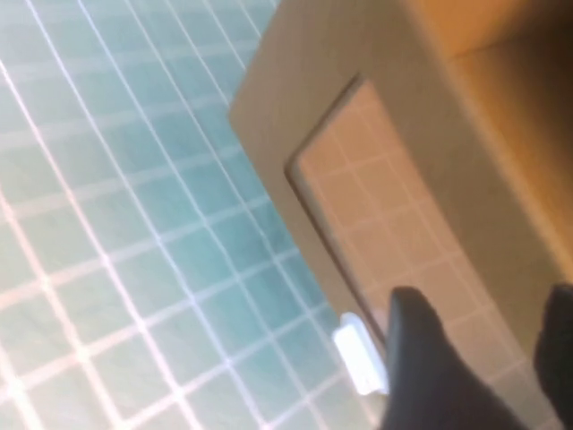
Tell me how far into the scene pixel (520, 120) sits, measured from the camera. 14.4 inches
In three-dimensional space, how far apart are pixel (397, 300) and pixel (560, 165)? 11.9 inches
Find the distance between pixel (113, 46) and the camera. 18.1 inches
